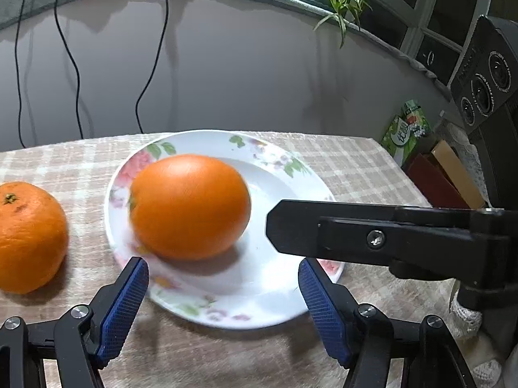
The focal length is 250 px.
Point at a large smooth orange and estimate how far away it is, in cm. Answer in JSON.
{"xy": [189, 206], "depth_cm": 12.6}
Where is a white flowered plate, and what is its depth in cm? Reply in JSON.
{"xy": [281, 303], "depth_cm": 13.7}
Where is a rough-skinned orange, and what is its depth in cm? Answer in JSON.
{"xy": [19, 237], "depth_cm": 10.3}
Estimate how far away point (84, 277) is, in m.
0.146
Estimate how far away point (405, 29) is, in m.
1.211
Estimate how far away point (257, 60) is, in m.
0.426
